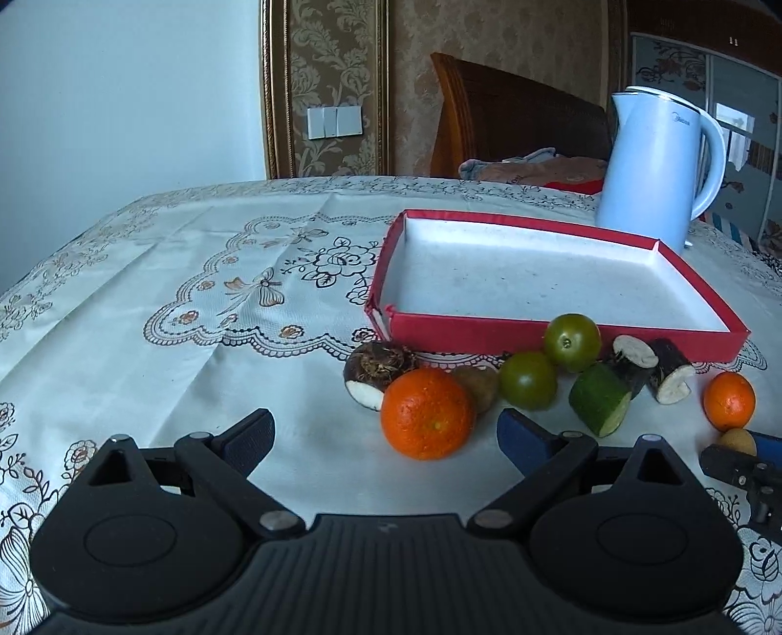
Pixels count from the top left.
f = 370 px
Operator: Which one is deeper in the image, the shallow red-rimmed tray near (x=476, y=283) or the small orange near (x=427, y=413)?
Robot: The shallow red-rimmed tray, by depth.
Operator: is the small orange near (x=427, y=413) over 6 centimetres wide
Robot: No
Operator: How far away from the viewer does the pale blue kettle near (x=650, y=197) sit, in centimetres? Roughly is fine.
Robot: Somewhere near 37 centimetres.
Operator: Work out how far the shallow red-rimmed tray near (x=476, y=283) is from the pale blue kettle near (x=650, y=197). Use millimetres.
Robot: About 311 millimetres, straight-line.
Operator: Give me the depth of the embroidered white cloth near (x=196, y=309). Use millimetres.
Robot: Roughly 279 millimetres from the viewpoint.
